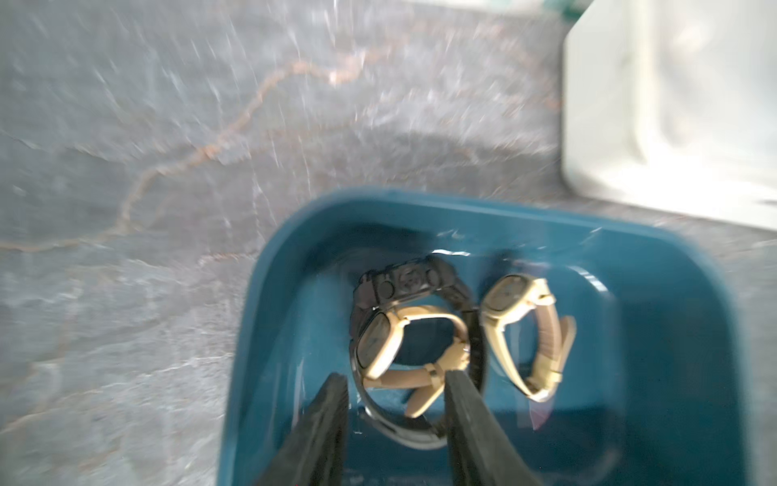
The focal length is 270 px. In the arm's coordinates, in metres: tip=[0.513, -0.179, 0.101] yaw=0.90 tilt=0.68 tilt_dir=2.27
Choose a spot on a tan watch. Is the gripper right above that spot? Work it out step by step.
Tan watch: at (378, 344)
Where the gripper would land: (378, 357)
Error right in the picture ~ 0.000 m
Error up in the picture ~ 0.005 m
Picture right, in the arm's axes = (cos(yaw), sin(yaw)) = (cos(0.90), sin(0.90)) = (0.622, 0.783)
Picture up, in the arm's axes = (-sin(yaw), cos(yaw)) = (-0.783, 0.622)
Move = error right * picture right + error up * picture up = 0.000 * (0.622, 0.783) + 0.005 * (-0.783, 0.622) = (-0.004, 0.003) m
New position = tip + move = (0.513, -0.179) + (-0.004, 0.003) = (0.509, -0.176) m
Length of the move = sqrt((-0.004)**2 + 0.003**2) = 0.005 m
Lined up (within 0.02 m)? 0.005 < 0.02, so yes
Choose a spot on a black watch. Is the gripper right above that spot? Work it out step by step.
Black watch: at (408, 281)
Where the gripper would land: (378, 357)
Error right in the picture ~ 0.013 m
Error up in the picture ~ 0.036 m
Picture right, in the arm's axes = (cos(yaw), sin(yaw)) = (cos(0.90), sin(0.90)) = (0.622, 0.783)
Picture up, in the arm's axes = (-sin(yaw), cos(yaw)) = (-0.783, 0.622)
Move = error right * picture right + error up * picture up = 0.013 * (0.622, 0.783) + 0.036 * (-0.783, 0.622) = (-0.020, 0.033) m
New position = tip + move = (0.513, -0.179) + (-0.020, 0.033) = (0.493, -0.146) m
Length of the move = sqrt((-0.020)**2 + 0.033**2) = 0.039 m
Lined up (within 0.02 m)? 0.039 >= 0.02, so no
